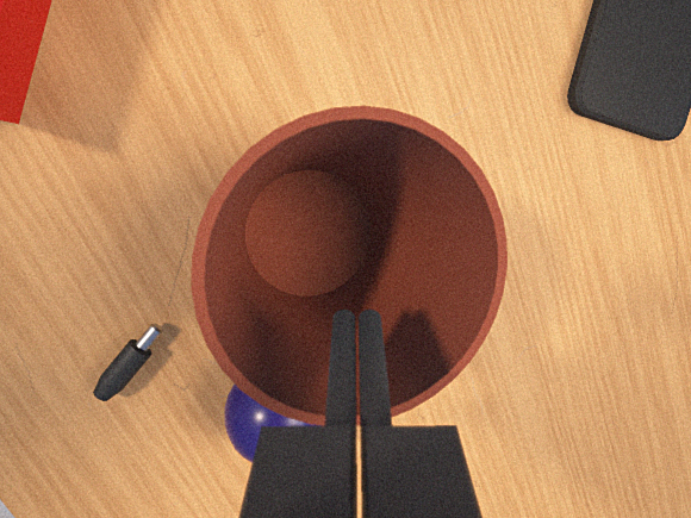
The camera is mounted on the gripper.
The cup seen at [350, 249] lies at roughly 19.8 centimeters from the camera.
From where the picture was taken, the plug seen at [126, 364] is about 17.7 centimeters away.
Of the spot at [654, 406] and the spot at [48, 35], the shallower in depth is the spot at [48, 35].
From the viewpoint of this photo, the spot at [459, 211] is 13.6 centimeters away.
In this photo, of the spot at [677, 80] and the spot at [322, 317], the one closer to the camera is the spot at [322, 317].
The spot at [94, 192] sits 17.2 centimeters from the camera.
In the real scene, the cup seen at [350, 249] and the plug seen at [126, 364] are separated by 10.2 centimeters, point to point.
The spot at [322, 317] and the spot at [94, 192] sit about 9.9 centimeters from each other.
